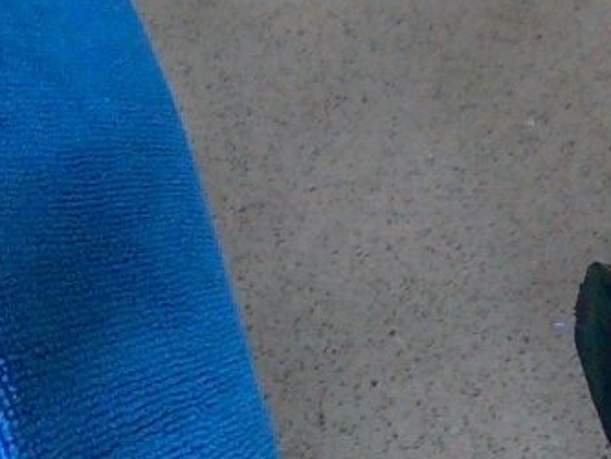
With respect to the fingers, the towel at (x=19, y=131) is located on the left.
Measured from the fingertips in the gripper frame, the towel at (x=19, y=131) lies 0.059 m to the left, 0.027 m down and 0.094 m forward.
